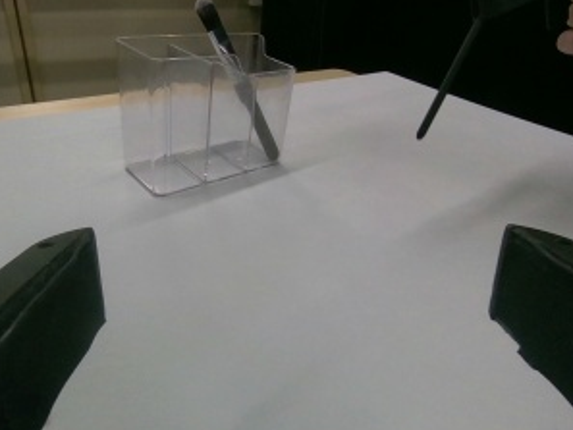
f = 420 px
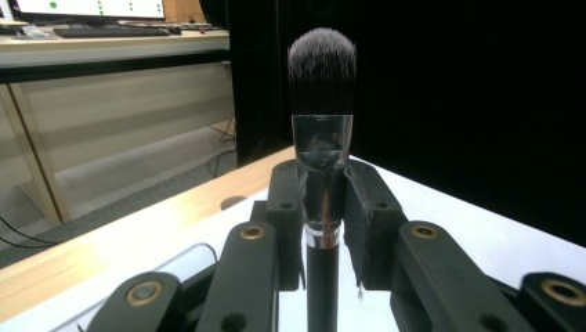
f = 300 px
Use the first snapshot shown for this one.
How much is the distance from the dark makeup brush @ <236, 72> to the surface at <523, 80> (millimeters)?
963 mm
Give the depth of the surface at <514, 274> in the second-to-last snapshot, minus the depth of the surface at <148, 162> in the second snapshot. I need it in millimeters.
-1725 mm
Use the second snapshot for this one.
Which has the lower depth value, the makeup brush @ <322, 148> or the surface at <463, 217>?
the makeup brush @ <322, 148>
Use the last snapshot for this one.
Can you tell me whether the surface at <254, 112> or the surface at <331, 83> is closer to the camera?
the surface at <331, 83>
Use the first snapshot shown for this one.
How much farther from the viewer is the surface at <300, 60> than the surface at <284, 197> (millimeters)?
1247 mm
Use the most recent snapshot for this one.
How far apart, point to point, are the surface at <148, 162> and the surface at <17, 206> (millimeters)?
627 mm
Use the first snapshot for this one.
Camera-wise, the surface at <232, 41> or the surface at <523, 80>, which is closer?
the surface at <232, 41>
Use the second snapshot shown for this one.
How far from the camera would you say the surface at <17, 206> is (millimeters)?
1343 mm
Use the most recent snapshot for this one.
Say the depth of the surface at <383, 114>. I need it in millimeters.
1077 mm
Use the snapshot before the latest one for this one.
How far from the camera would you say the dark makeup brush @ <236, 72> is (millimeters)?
295 mm
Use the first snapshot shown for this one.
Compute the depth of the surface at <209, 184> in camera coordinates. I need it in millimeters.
331 mm
